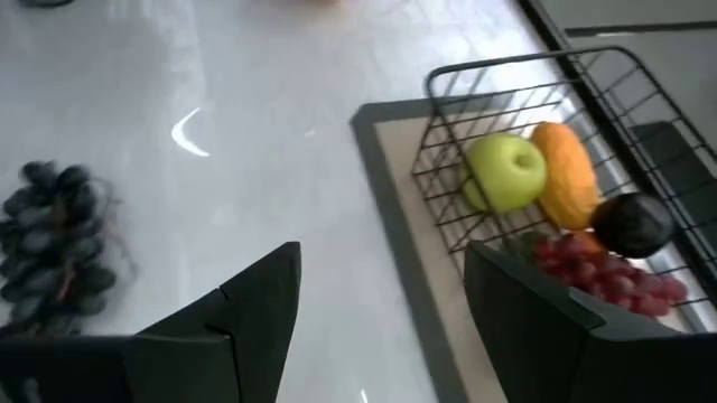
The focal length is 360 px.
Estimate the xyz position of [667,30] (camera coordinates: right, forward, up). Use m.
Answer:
(1.814, 2.144, 0.993)

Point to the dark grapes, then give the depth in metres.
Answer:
(56,224), 0.246 metres

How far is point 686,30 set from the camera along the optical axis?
2179mm

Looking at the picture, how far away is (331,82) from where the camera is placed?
0.392 m

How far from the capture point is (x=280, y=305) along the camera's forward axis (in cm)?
8.4

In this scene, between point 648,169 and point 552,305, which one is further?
point 648,169

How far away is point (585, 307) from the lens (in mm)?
68

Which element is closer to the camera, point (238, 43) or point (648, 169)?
point (238, 43)

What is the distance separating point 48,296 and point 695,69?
9.309 ft

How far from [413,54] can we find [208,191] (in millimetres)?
283

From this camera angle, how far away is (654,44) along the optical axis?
2.065 meters

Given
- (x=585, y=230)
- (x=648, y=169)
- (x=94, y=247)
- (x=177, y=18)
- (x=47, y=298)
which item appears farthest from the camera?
(x=648, y=169)

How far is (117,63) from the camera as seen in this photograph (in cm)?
35.0

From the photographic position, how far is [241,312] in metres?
0.066

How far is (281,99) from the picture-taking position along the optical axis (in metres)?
0.371

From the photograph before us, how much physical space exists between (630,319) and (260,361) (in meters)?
0.068

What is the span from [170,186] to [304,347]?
173 millimetres

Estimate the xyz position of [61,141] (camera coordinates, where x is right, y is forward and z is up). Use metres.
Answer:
(-0.249, 0.307, 0.049)
